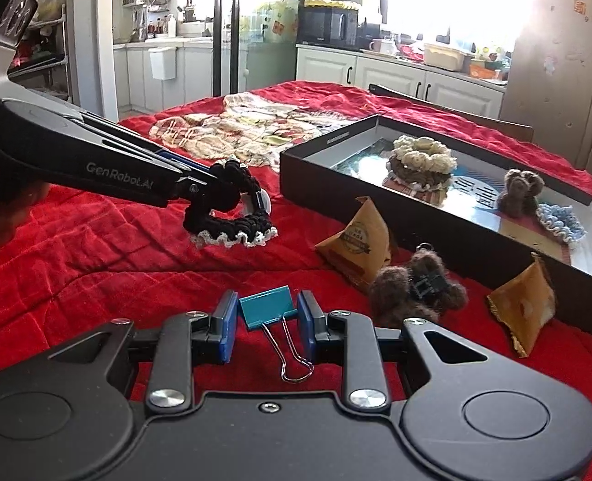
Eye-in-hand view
Input: Camera-wise, the spot at pixel [96, 74] or the spot at pixel [503, 346], which is closer? Reply in plain English.
Output: The spot at pixel [503, 346] is closest.
Input: Any idea how far the spot at pixel [435, 461] is from the spot at pixel [172, 106]? No need to be exact. Reply in plain English.
Output: The distance is about 127 inches.
Input: Could you figure out which of the spot at pixel [141, 281] and the spot at pixel [435, 461] is farther away? Reply in plain English.
Output: Probably the spot at pixel [141, 281].
